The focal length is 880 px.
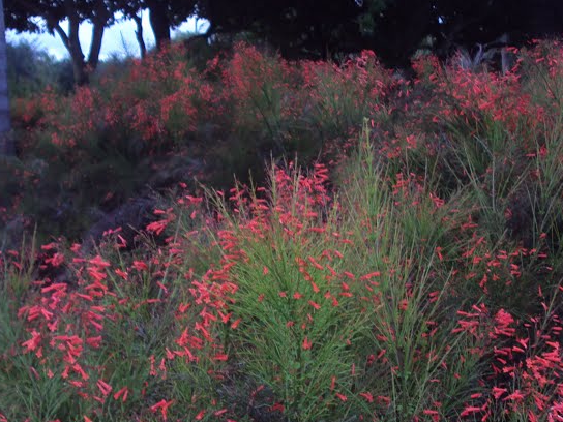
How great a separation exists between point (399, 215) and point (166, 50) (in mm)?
7035

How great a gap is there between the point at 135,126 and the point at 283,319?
522cm

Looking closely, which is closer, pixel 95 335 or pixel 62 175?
pixel 95 335

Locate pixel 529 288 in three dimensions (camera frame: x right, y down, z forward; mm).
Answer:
(1062, 331, 3792)

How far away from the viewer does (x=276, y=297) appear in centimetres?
296

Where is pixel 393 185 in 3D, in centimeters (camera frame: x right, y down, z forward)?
(55, -12, 434)

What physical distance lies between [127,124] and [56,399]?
17.6ft

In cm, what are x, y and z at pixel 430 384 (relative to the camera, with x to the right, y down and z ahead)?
(50, 59, 300)

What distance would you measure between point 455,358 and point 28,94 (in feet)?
32.3

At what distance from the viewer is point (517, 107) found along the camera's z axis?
15.6ft

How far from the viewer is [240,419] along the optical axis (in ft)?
9.18

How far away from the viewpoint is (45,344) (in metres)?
3.06

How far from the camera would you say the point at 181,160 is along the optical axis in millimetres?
7057

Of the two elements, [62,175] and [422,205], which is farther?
[62,175]

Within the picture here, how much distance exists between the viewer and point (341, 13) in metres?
17.6

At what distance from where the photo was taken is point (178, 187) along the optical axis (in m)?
6.67

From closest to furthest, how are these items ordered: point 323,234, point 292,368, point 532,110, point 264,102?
point 292,368 < point 323,234 < point 532,110 < point 264,102

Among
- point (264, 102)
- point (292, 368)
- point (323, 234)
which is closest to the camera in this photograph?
point (292, 368)

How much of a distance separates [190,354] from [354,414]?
0.57m

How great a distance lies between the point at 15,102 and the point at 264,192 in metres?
6.14

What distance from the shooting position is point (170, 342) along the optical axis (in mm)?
3055

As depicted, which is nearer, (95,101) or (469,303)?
(469,303)

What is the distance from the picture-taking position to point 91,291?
3.30 m
